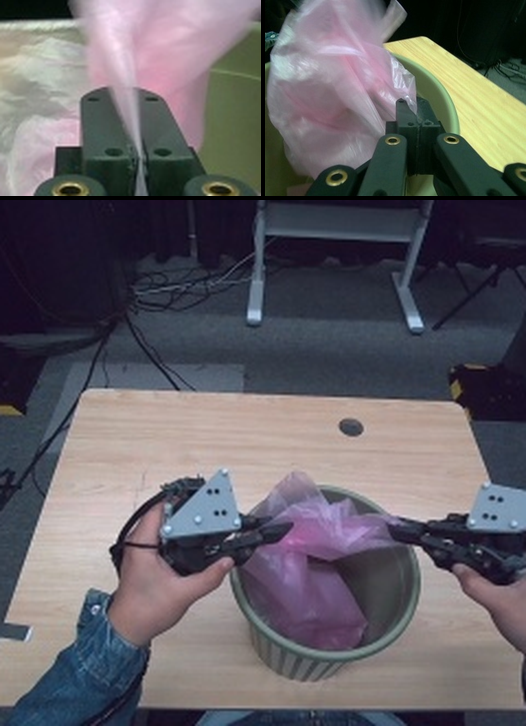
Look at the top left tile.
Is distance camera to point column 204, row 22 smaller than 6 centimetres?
no

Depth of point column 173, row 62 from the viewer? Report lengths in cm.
approx. 13 centimetres

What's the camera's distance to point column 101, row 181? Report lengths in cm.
approx. 8 centimetres

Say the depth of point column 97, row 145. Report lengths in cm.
approx. 9 centimetres

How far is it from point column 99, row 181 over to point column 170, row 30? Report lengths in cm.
approx. 6 centimetres

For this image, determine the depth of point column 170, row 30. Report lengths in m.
approx. 0.12 metres

